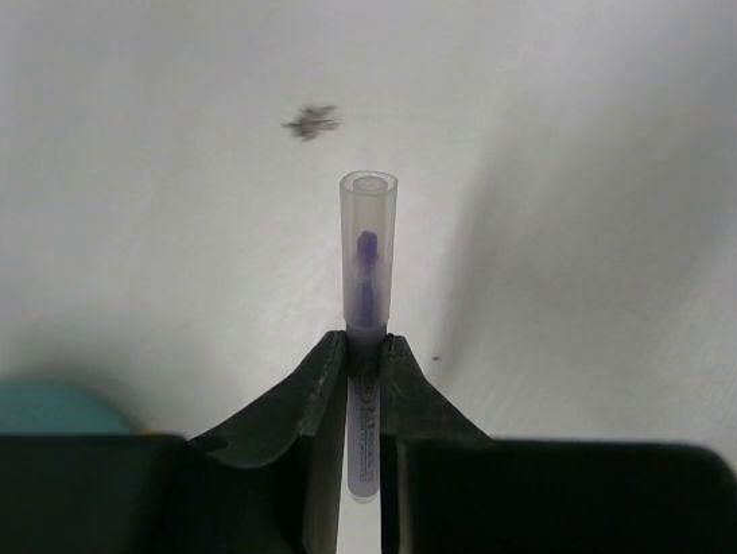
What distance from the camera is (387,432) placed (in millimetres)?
80

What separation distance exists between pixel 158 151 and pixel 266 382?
4.51 inches

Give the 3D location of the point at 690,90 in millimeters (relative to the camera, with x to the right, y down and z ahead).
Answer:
(119, -69, 190)

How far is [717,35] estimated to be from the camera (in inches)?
7.31

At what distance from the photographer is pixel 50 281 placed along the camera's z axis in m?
0.259

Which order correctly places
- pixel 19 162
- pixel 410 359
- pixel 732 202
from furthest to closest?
1. pixel 19 162
2. pixel 732 202
3. pixel 410 359

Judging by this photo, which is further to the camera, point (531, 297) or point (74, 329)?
point (74, 329)

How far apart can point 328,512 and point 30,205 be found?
23.1cm

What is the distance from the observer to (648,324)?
0.681 feet

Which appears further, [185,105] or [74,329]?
[74,329]

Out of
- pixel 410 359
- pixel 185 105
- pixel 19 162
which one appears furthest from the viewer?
pixel 19 162

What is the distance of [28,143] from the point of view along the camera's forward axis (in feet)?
0.814

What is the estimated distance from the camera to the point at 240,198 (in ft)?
0.763

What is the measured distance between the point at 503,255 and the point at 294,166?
95 mm

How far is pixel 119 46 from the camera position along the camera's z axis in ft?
0.758

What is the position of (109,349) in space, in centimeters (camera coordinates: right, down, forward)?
(-12.7, 3.6, 26.0)

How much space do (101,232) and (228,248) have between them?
0.209ft

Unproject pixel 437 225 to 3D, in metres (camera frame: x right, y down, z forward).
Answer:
(0.029, -0.021, 0.218)

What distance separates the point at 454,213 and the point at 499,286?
0.035 meters

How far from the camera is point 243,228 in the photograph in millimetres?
235

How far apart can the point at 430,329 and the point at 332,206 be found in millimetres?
67

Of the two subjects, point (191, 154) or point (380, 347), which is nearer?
point (380, 347)

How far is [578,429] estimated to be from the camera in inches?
8.69
